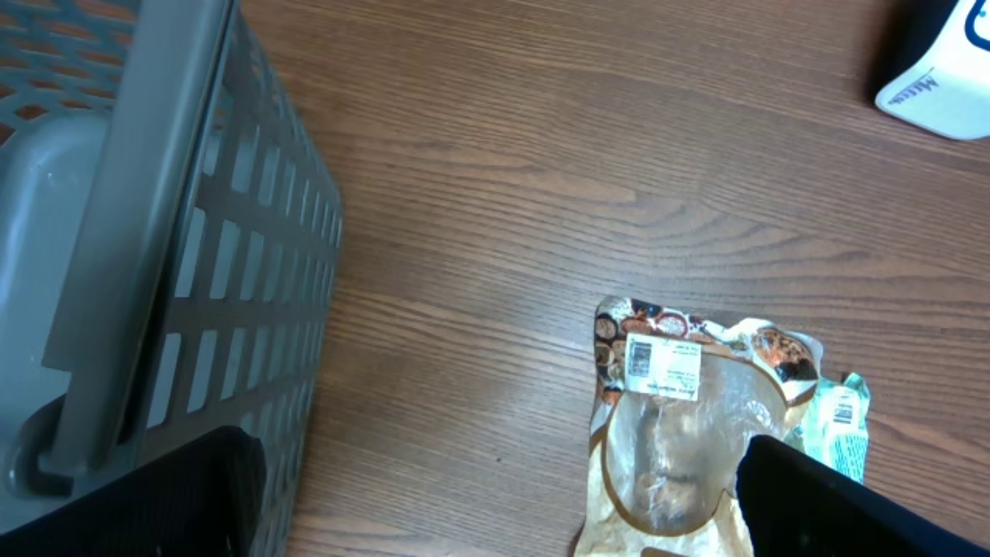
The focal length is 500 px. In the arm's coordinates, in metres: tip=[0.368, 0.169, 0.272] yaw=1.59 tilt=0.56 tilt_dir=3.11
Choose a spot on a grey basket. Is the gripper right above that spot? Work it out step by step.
Grey basket: at (170, 198)
Spot straight below the gripper: (483, 363)
Error right in the image ≈ -0.069 m
Error up in the image ≈ 0.051 m
Image right, in the arm's axes = (cos(yaw), sin(yaw)) = (cos(1.59), sin(1.59)) = (-0.019, 1.000)
Image up, in the arm's axes = (-sin(yaw), cos(yaw)) = (-1.000, -0.019)
Move = error right × image right + error up × image up = -0.069 × (-0.019, 1.000) + 0.051 × (-1.000, -0.019) = (-0.050, -0.070) m
Goal = tip + move = (0.368, 0.169) + (-0.050, -0.070) = (0.318, 0.099) m
Distance to move = √((-0.050)² + (-0.070)²) = 0.086 m
Lined up (within 0.02 m)? 0.086 ≥ 0.02, so no
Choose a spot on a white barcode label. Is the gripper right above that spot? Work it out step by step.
White barcode label: at (661, 358)
Spot straight below the gripper: (483, 363)
Error right in the image ≈ 0.119 m
Error up in the image ≈ 0.007 m
Image right, in the arm's axes = (cos(yaw), sin(yaw)) = (cos(1.59), sin(1.59)) = (-0.019, 1.000)
Image up, in the arm's axes = (-sin(yaw), cos(yaw)) = (-1.000, -0.019)
Move = error right × image right + error up × image up = 0.119 × (-0.019, 1.000) + 0.007 × (-1.000, -0.019) = (-0.009, 0.119) m
Goal = tip + move = (0.368, 0.169) + (-0.009, 0.119) = (0.359, 0.288) m
Distance to move = √((-0.009)² + 0.119²) = 0.119 m
Lined up (within 0.02 m)? 0.119 ≥ 0.02, so no
